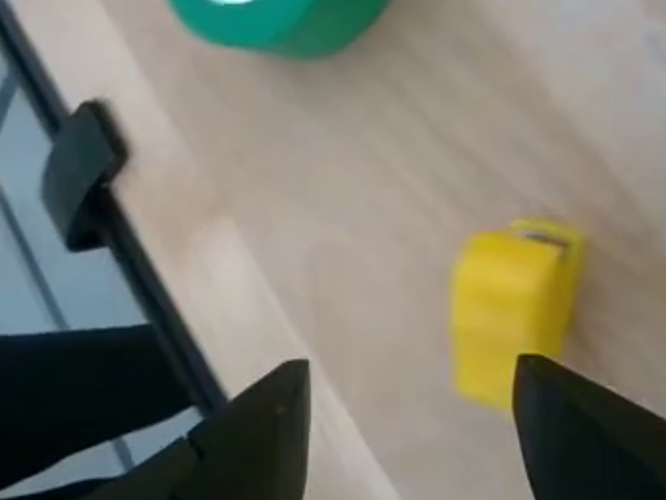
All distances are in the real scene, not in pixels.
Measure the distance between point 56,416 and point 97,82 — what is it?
52.8cm

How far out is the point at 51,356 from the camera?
68.2 cm

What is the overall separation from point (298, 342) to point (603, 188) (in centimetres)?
9.7

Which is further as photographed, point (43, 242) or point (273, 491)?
point (43, 242)

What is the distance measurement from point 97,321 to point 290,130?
175.6 centimetres

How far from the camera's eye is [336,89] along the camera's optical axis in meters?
0.160

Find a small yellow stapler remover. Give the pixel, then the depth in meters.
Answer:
(512, 311), 0.116 meters

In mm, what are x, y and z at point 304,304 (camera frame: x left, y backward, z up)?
(8, -179, -16)

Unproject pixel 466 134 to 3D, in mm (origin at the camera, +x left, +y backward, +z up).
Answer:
(-30, -139, 26)

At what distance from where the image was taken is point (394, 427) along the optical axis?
0.541 ft

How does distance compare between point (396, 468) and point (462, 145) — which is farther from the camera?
point (396, 468)

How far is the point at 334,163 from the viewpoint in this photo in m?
0.164

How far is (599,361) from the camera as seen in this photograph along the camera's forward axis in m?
0.128

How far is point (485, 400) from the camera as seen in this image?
0.428 ft

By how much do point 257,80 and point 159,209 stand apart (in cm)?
6.4

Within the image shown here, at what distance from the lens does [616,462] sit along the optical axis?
0.229 ft

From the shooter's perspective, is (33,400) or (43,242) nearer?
(33,400)

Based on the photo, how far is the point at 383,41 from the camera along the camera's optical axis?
0.149 meters
